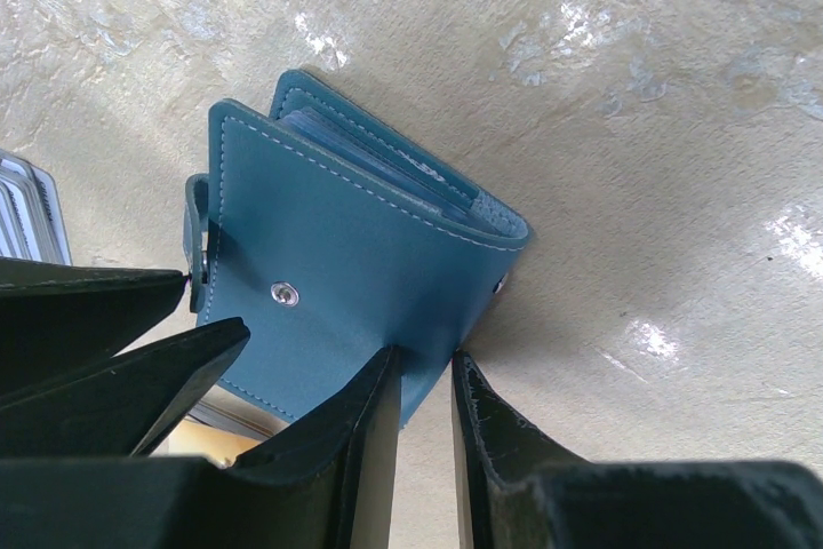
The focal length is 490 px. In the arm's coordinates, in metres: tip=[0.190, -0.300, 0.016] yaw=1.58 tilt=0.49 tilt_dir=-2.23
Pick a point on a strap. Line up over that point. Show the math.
Strap: at (197, 185)
Where the gripper would land: (425, 359)
Error right in the picture ≈ -0.063 m
Error up in the picture ≈ 0.050 m
Picture right, in the arm's axes = (cos(yaw), sin(yaw)) = (cos(1.58), sin(1.58)) = (-0.009, 1.000)
Picture up, in the arm's axes = (-sin(yaw), cos(yaw)) = (-1.000, -0.009)
Move = error right × picture right + error up × picture up = -0.063 × (-0.009, 1.000) + 0.050 × (-1.000, -0.009) = (-0.049, -0.063) m
New position = tip + move = (0.190, -0.300) + (-0.049, -0.063) = (0.141, -0.363) m
Distance to move = √((-0.049)² + (-0.063)²) = 0.080 m
Lined up already (within 0.02 m)? 0.080 ≥ 0.02, so no
